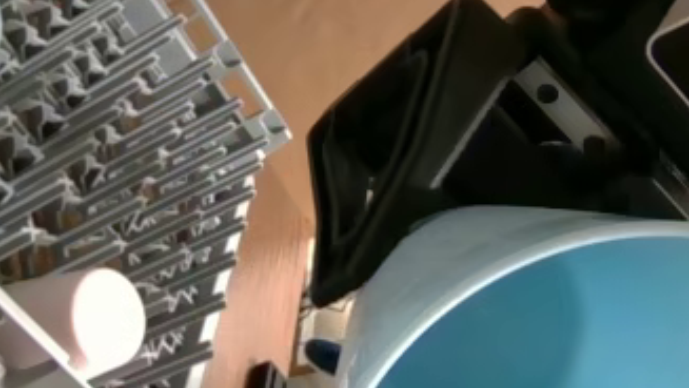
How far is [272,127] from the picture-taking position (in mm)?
808

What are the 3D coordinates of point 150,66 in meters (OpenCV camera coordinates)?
(-0.188, -0.123, 0.656)

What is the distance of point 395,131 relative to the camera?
0.180 metres

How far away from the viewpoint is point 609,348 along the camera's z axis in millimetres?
125

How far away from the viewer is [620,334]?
0.123 m

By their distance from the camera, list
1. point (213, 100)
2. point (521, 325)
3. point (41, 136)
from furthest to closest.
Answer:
point (213, 100) → point (41, 136) → point (521, 325)

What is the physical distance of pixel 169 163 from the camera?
667 millimetres

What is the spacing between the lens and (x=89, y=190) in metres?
0.550

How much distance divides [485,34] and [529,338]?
0.074 metres

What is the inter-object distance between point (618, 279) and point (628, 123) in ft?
0.288

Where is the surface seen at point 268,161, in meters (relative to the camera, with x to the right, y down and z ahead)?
(-0.110, -0.047, 0.985)

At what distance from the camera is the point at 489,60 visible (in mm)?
165

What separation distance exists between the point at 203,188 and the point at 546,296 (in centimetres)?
57.6

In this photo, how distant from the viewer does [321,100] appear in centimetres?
93.8

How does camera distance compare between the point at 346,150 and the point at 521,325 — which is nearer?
the point at 521,325

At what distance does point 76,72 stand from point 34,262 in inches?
8.27

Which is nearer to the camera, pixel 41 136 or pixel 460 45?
pixel 460 45

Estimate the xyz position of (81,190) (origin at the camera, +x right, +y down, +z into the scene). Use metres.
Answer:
(-0.215, -0.003, 0.551)

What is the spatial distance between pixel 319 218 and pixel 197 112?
23.80 inches

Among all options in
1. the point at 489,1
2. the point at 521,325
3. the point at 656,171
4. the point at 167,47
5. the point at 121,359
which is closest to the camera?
the point at 521,325

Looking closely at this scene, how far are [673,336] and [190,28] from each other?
684mm

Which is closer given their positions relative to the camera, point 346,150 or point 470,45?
point 470,45

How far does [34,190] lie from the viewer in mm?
471
